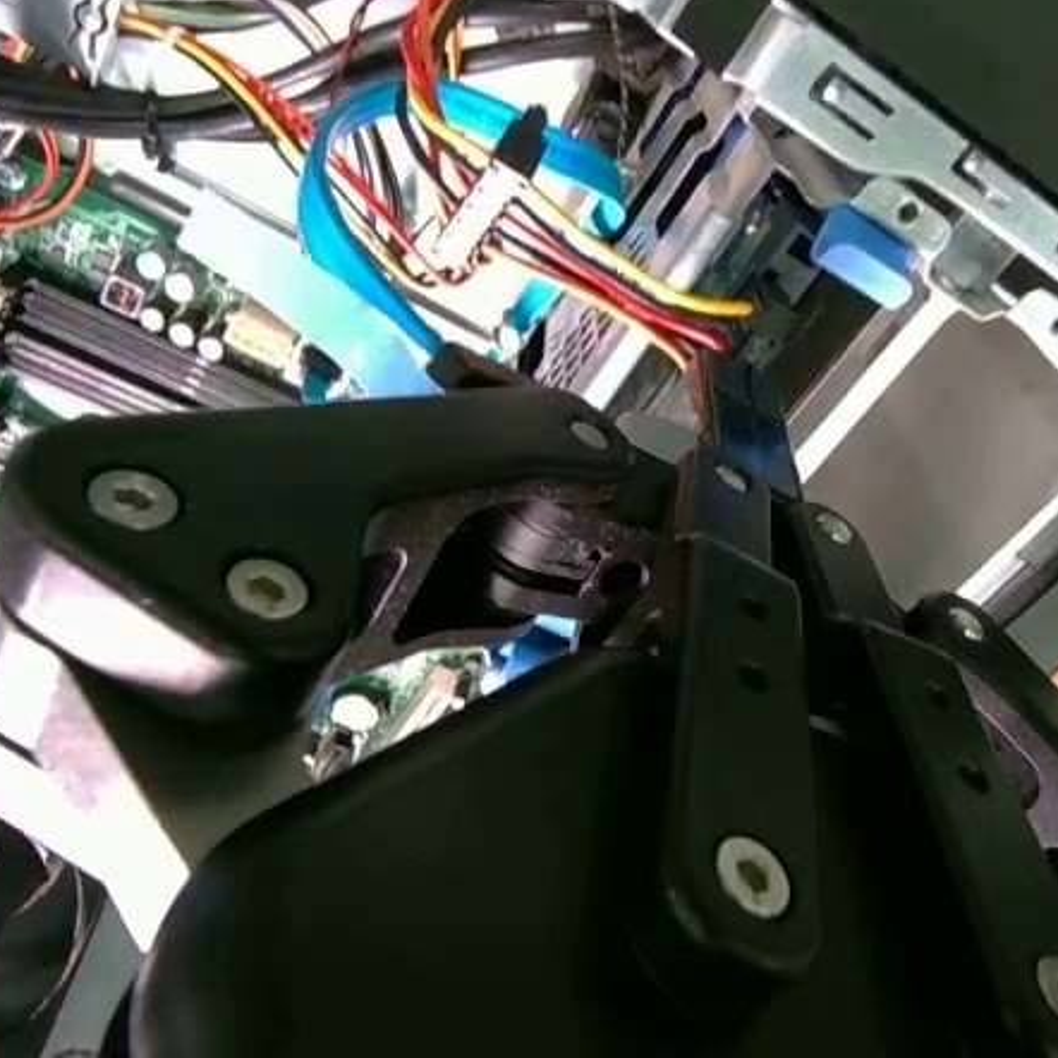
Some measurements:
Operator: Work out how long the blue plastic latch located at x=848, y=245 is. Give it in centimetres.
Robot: about 1.6 cm
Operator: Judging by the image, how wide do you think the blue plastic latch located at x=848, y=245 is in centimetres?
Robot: about 1.1 cm
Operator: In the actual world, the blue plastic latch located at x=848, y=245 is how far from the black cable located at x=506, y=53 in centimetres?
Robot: about 10.4 cm
